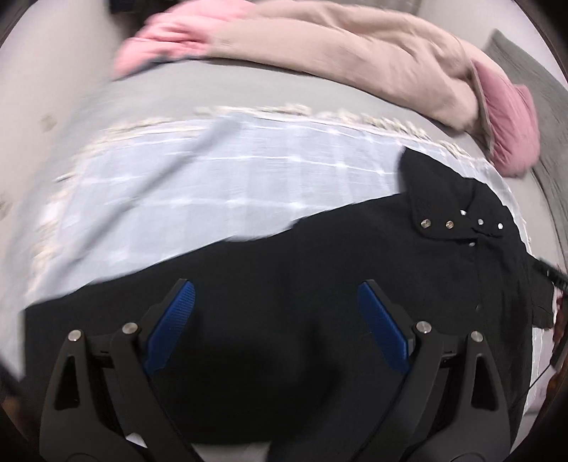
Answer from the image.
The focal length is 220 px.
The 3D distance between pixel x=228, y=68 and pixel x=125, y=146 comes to 10.6 inches.
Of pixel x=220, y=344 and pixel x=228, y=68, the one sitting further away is pixel x=228, y=68.
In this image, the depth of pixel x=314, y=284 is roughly 6.8 inches.
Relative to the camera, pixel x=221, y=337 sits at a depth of 5.9 inches.
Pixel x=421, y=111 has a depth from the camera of 14.7 inches.
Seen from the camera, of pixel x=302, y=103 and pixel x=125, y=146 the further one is pixel x=302, y=103.
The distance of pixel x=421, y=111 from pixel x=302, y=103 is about 12.2 inches.
